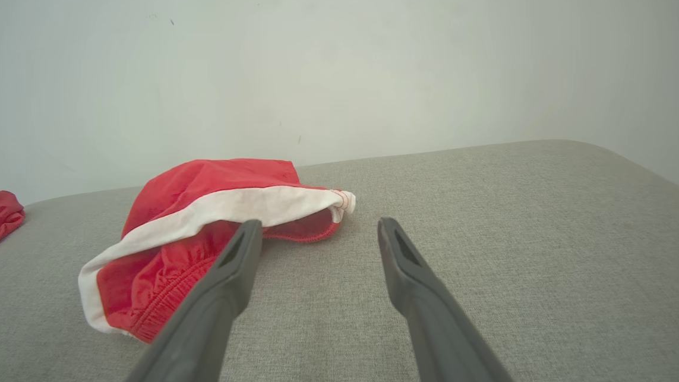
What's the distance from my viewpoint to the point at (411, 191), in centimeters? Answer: 33.6
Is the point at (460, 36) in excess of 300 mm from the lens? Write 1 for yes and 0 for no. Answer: 1
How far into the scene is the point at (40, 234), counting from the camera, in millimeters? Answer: 369
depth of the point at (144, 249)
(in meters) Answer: 0.198
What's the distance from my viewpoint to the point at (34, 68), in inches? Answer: 23.1
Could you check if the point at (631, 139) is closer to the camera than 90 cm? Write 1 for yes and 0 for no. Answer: 1
